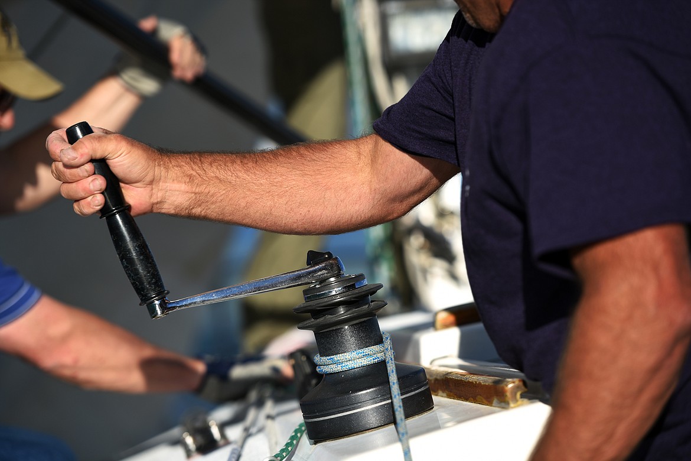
| distance the black handle grip at pixel (125, 231) to point (647, 327) | 54.8 centimeters |
| distance point (565, 123) to point (501, 213) | 12.6 centimeters |
| point (501, 213) or the black handle grip at pixel (125, 231) farther away | The black handle grip at pixel (125, 231) |
| depth diff point (478, 276) - point (565, 123) | 15.3 centimeters |
| point (647, 327) camera depth | 84.1 centimeters |
